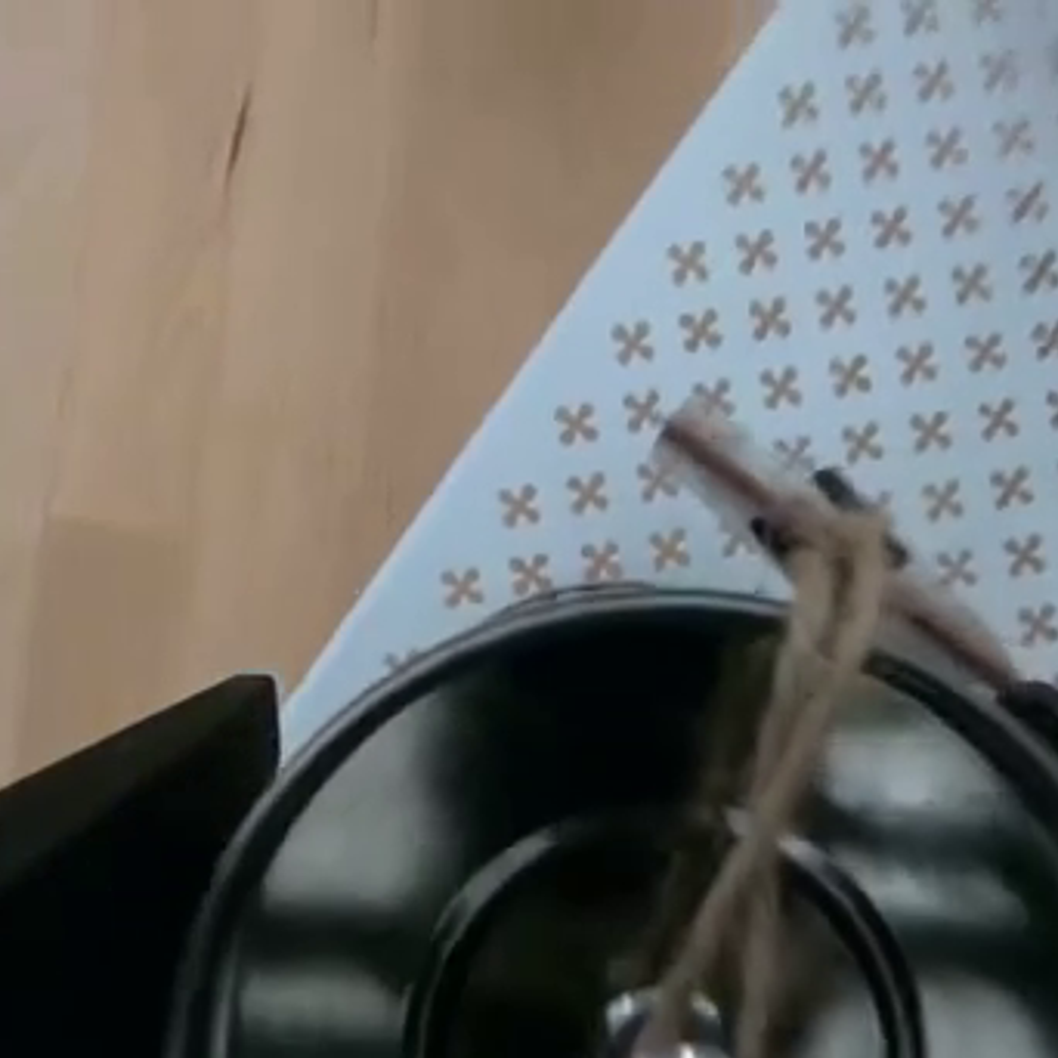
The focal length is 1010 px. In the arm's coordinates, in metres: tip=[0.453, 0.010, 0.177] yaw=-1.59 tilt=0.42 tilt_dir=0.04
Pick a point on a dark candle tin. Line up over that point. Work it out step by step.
Dark candle tin: at (682, 836)
Spot straight below the gripper: (650, 724)
Gap right in the picture ≈ 0.001 m
Gap up in the picture ≈ -0.008 m
Picture right, in the arm's axes = (cos(yaw), sin(yaw)) = (cos(-1.59), sin(-1.59)) = (-0.019, -1.000)
Picture up, in the arm's axes = (-sin(yaw), cos(yaw)) = (1.000, -0.019)
Move = gap right × picture right + gap up × picture up = 0.001 × (-0.019, -1.000) + (-0.008) × (1.000, -0.019) = (-0.008, -0.001) m
Goal = tip + move = (0.453, 0.010) + (-0.008, -0.001) = (0.445, 0.009) m
Distance to move = √((-0.008)² + (-0.001)²) = 0.008 m
Already lined up (within 0.02 m)? 0.008 < 0.02, so yes
